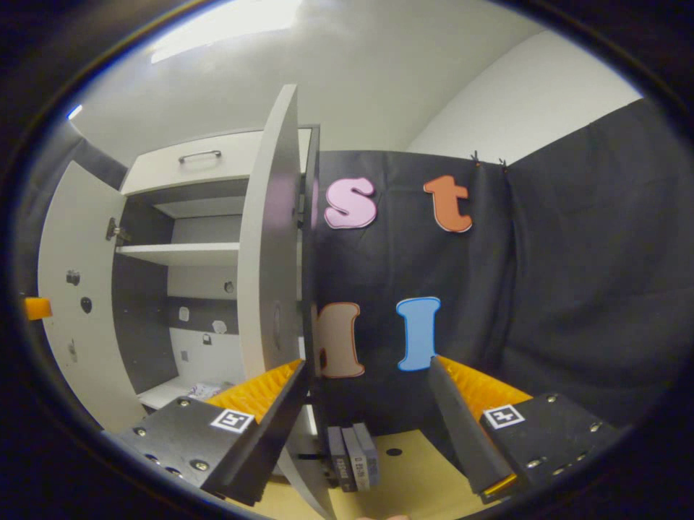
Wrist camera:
Give me the range from the camera to the spot at (246, 332). Answer in centimetres. Round it.
The depth is 13 cm.

Give me the range from the camera to the spot at (382, 428). Answer in centimetres. Round it.
The depth is 70 cm.

Give me the range from the camera to the spot at (264, 216). Answer in centimetres. Round it.
The depth is 15 cm.

Give me the range from the camera to the spot at (541, 322). Answer in centimetres. Round it.
The depth is 58 cm.

Give me the range from the camera to the spot at (481, 228). Answer in centimetres. Round it.
The depth is 78 cm.

Give me the range from the camera to the spot at (474, 297). Answer in centimetres. Round it.
The depth is 74 cm.

